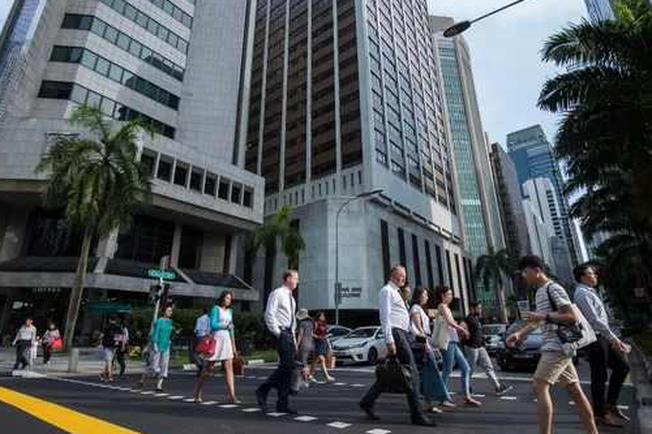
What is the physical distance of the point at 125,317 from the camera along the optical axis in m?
17.9

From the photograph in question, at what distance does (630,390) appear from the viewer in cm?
731

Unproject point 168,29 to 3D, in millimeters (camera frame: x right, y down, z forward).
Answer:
(-14768, -17721, 34958)

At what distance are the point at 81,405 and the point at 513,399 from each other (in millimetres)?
7064

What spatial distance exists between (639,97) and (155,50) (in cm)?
3520

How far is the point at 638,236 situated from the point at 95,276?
38.1 meters

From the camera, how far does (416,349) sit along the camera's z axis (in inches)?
201

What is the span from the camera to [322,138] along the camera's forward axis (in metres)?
46.8

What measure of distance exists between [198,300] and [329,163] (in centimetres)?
2230

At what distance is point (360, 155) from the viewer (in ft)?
139

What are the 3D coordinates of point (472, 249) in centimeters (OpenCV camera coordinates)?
(3025, 661, 7663)

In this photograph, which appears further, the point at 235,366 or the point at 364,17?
the point at 364,17

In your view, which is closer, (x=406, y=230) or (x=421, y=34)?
(x=406, y=230)

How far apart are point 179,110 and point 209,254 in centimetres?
1377

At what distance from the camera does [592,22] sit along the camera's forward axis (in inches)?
498

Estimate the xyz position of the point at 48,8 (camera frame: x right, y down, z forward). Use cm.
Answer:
(-2031, -1535, 2739)

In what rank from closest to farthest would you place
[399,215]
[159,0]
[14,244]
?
1. [14,244]
2. [159,0]
3. [399,215]

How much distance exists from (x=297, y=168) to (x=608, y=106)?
124ft

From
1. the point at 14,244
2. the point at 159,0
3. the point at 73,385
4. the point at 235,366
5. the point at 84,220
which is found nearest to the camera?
the point at 235,366

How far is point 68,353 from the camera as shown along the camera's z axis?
17.3 m

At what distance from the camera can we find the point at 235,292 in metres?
30.2

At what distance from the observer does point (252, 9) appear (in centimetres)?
4138

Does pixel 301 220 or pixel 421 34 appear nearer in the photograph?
pixel 301 220
